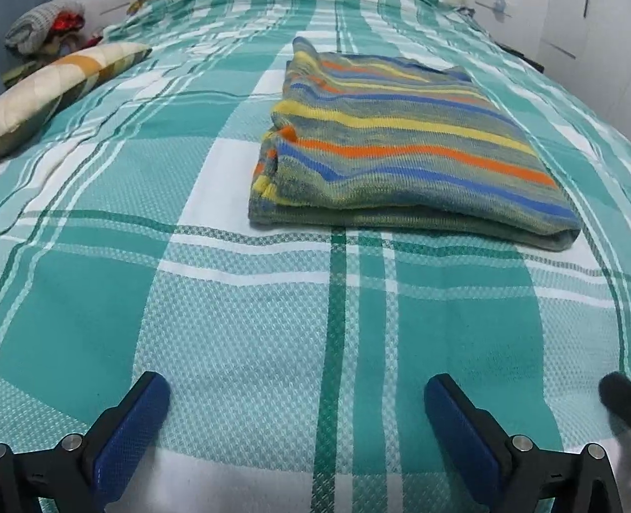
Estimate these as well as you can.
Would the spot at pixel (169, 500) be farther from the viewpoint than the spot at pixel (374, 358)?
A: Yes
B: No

B

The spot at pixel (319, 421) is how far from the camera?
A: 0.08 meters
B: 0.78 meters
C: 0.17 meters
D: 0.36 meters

A

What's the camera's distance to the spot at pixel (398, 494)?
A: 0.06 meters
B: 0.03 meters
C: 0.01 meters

A

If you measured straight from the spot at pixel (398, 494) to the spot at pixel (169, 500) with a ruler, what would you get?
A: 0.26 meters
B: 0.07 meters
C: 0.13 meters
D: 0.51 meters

B

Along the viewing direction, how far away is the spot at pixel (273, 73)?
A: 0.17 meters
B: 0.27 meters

B

